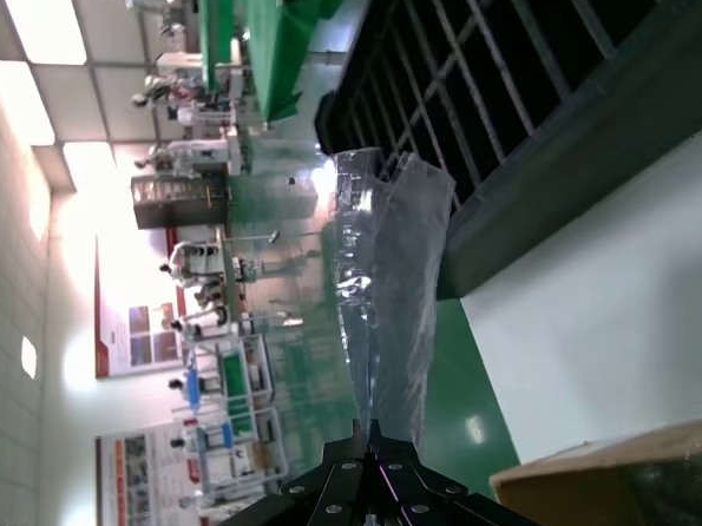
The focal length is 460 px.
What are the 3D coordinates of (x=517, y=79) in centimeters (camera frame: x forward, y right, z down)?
(37.2, 13.4, -14.8)

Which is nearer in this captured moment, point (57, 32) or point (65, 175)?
point (57, 32)

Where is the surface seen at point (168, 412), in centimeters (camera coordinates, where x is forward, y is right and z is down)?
(654.5, -260.8, 212.9)

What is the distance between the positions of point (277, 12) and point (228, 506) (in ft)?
20.353

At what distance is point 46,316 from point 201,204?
2.790 meters

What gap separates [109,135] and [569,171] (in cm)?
795.8

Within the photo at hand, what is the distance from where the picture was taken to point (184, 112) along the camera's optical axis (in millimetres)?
5286

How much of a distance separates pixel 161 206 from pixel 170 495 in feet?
13.523

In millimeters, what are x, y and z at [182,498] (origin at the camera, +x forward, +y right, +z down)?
(6245, -2306, 3217)

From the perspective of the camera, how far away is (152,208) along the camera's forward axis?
6.975 meters

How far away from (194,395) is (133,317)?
5.144 ft

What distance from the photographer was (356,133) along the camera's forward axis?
0.668 m

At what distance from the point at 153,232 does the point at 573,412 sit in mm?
7554

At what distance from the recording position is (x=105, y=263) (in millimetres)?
6999

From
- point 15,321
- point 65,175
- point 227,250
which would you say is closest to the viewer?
point 227,250

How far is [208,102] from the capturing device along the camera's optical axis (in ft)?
17.234

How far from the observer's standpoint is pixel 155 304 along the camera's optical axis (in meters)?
6.908

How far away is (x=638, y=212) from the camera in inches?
16.36

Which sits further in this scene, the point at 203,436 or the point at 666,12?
the point at 203,436

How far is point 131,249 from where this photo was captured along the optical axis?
23.342ft

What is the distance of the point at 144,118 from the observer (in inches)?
273.35

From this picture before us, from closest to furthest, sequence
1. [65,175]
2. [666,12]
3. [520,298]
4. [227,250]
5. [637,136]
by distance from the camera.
[666,12], [637,136], [520,298], [227,250], [65,175]

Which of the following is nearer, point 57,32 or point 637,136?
point 637,136
